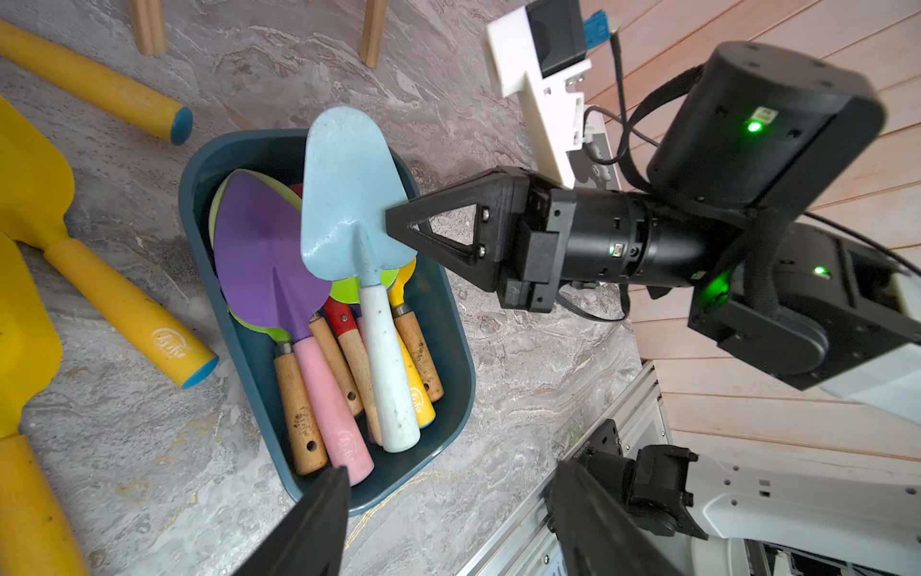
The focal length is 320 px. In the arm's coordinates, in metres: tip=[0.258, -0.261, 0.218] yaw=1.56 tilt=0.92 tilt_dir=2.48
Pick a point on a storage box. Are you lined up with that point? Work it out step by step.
Storage box: at (450, 323)
Where the gripper would land if lowered vertically: (302, 416)
Error right in the image ≈ 0.111 m
Error up in the image ≈ 0.066 m
Image right, in the arm's axes = (cos(yaw), sin(yaw)) = (cos(1.56), sin(1.56)) = (0.011, 1.000)
Image up, in the arm's axes = (-sin(yaw), cos(yaw)) = (-1.000, 0.011)
Move = error right · image right + error up · image up = 0.111 · (0.011, 1.000) + 0.066 · (-1.000, 0.011) = (-0.065, 0.112) m
New position = tip + move = (0.258, -0.261) + (-0.065, 0.112) = (0.193, -0.149) m
Distance to move = √((-0.065)² + 0.112²) = 0.129 m
Lined up (within 0.02 m)? 0.129 ≥ 0.02, so no
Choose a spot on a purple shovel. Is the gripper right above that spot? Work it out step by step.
Purple shovel: at (268, 254)
Where the gripper would land if lowered vertically: (302, 416)
Error right in the image ≈ -0.032 m
Error up in the image ≈ 0.104 m
Image right, in the arm's axes = (cos(yaw), sin(yaw)) = (cos(1.56), sin(1.56)) = (0.011, 1.000)
Image up, in the arm's axes = (-sin(yaw), cos(yaw)) = (-1.000, 0.011)
Move = error right · image right + error up · image up = -0.032 · (0.011, 1.000) + 0.104 · (-1.000, 0.011) = (-0.104, -0.031) m
New position = tip + move = (0.258, -0.261) + (-0.104, -0.031) = (0.154, -0.292) m
Distance to move = √((-0.104)² + (-0.031)²) = 0.109 m
Lined up (within 0.02 m)? 0.109 ≥ 0.02, so no
